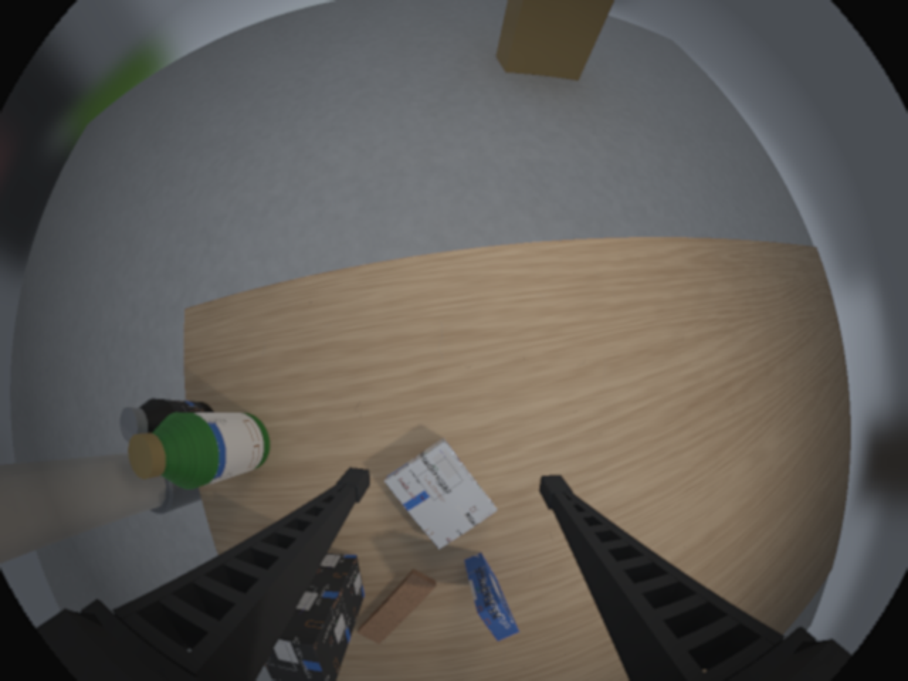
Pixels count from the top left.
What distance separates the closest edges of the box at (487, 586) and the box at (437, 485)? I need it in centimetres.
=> ~3.6 cm
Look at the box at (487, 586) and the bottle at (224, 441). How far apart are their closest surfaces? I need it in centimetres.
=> ~22.0 cm
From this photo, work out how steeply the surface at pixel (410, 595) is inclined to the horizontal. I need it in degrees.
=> ~0 degrees
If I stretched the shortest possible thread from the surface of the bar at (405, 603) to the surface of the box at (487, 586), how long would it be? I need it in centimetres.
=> ~3.6 cm
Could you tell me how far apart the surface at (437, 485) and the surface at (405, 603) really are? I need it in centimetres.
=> ~14.3 cm
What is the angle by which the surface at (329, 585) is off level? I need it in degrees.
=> ~90 degrees
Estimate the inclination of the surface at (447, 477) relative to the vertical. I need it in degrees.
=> ~90 degrees
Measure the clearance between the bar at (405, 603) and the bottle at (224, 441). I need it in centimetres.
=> ~18.2 cm
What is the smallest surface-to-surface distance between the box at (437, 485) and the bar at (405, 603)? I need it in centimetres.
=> ~4.4 cm
